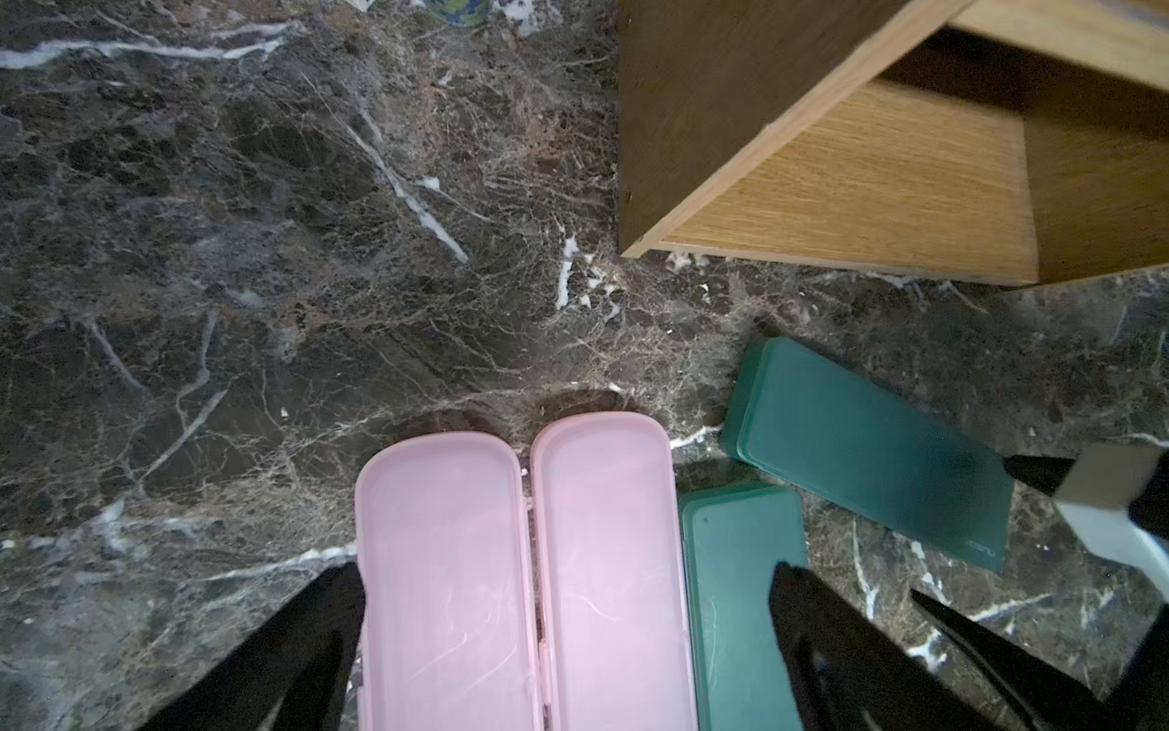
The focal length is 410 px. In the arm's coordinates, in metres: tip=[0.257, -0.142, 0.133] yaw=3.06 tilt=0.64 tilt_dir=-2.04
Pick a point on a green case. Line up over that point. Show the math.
Green case: at (817, 427)
Spot straight below the gripper: (516, 493)
Offset right in the image ~ 0.169 m
Offset up in the image ~ 0.027 m
Image right, in the arm's axes = (cos(yaw), sin(yaw)) = (cos(3.06), sin(3.06)) = (-0.997, 0.082)
Image up, in the arm's axes = (-sin(yaw), cos(yaw)) = (-0.082, -0.997)
Move = offset right * image right + offset up * image up = 0.169 * (-0.997, 0.082) + 0.027 * (-0.082, -0.997) = (-0.171, -0.013) m
Target = tip + move = (0.257, -0.142) + (-0.171, -0.013) = (0.086, -0.155) m
Distance to move = sqrt((-0.171)**2 + (-0.013)**2) = 0.171 m
Lined up before moving (within 0.02 m)? 0.171 >= 0.02, so no
